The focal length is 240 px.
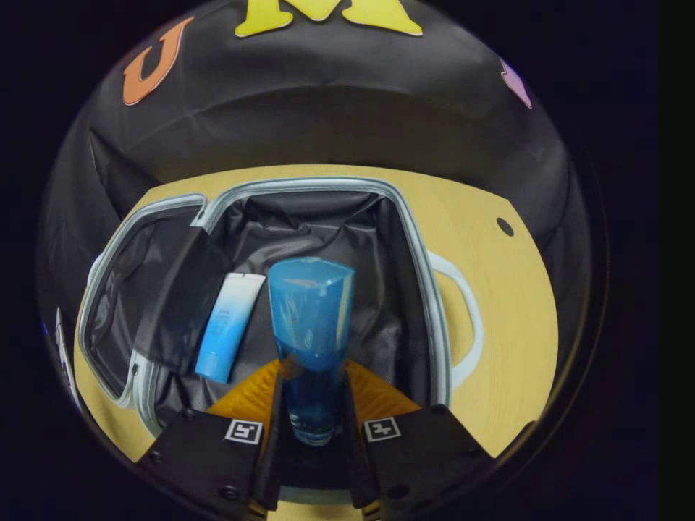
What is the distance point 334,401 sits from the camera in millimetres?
102

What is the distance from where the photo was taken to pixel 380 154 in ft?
1.766

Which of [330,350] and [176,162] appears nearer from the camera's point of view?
[330,350]

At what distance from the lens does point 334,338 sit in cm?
9.0

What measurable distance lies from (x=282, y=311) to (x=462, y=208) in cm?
44.6

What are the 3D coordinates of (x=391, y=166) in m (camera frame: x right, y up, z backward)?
(0.120, 0.275, -0.565)

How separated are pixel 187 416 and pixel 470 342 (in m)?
0.302

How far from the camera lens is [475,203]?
439 millimetres

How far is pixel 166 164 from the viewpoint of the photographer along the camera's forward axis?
39.3cm

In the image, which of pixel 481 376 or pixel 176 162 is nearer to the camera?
pixel 481 376

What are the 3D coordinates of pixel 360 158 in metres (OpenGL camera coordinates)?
(0.041, 0.287, -0.546)

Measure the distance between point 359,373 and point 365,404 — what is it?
0.030 m

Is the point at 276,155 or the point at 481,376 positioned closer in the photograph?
the point at 481,376

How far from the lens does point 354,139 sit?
50.4 cm

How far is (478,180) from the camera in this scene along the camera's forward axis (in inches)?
22.64

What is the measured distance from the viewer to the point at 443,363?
151 mm

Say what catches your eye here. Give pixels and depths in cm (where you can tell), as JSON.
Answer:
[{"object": "translucent blue bottle", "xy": [310, 318], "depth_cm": 8.4}, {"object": "white-and-blue tube", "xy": [226, 326]}]

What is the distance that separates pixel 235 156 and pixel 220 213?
29.0 centimetres
